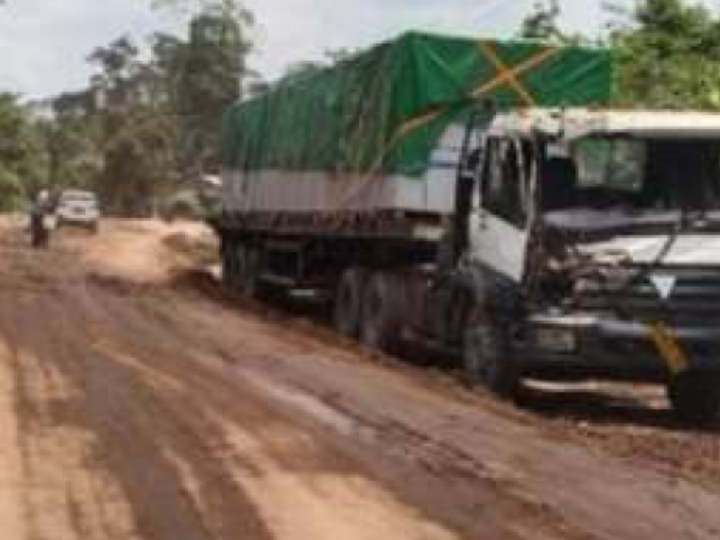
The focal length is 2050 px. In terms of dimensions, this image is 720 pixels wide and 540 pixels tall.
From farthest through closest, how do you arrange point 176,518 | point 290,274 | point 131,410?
point 290,274 → point 131,410 → point 176,518

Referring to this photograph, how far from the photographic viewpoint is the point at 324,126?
2864cm

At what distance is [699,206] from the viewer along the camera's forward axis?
1789 centimetres

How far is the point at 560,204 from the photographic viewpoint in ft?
59.3

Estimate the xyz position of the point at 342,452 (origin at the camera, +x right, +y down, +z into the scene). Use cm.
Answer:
(-11, 122, 1376)

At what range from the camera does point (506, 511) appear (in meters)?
11.5

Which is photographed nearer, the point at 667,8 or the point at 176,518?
the point at 176,518

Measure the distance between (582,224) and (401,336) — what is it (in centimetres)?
580

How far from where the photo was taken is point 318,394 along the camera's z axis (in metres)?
17.8

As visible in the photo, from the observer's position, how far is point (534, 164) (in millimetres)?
18332

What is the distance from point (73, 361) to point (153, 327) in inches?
223

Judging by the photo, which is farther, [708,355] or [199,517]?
[708,355]

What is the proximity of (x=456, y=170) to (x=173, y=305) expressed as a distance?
11054 mm

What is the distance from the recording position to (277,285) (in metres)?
32.1

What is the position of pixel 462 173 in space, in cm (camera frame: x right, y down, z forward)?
(102, -96, 2052)

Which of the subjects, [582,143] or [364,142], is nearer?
[582,143]

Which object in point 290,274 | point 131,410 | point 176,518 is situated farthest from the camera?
point 290,274

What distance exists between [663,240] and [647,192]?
65cm

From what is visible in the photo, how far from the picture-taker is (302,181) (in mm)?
29956

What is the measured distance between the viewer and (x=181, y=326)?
2672 cm

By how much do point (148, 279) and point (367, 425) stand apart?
25965mm

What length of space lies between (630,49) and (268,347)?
2450cm

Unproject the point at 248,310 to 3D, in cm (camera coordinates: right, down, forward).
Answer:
(-175, 63, 3210)
